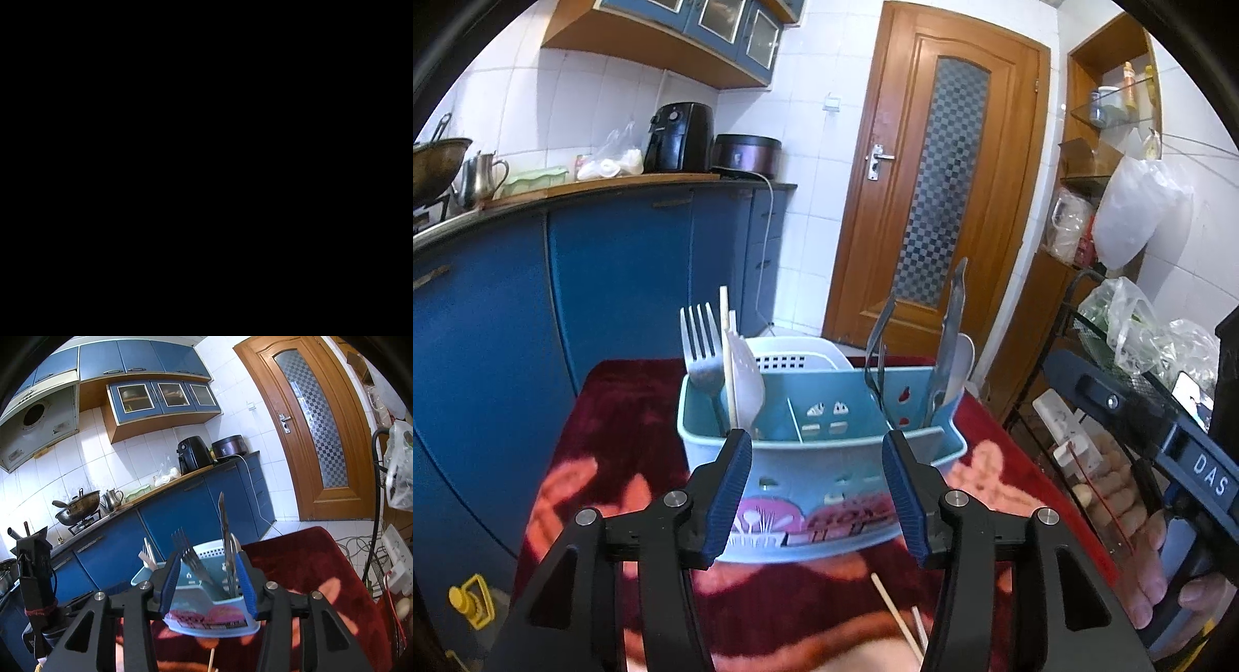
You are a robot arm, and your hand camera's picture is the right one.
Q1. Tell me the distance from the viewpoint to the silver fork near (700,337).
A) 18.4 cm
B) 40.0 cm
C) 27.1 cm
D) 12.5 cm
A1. A) 18.4 cm

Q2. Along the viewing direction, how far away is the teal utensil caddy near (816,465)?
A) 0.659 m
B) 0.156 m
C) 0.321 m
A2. B) 0.156 m

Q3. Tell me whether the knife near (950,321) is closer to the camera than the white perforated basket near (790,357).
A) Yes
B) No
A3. A) Yes

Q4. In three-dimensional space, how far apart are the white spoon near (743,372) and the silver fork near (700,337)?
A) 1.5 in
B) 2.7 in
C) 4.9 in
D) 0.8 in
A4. A) 1.5 in

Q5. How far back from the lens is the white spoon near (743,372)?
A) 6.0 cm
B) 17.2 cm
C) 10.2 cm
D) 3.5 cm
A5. B) 17.2 cm

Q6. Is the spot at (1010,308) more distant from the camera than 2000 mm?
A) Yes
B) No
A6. B) No

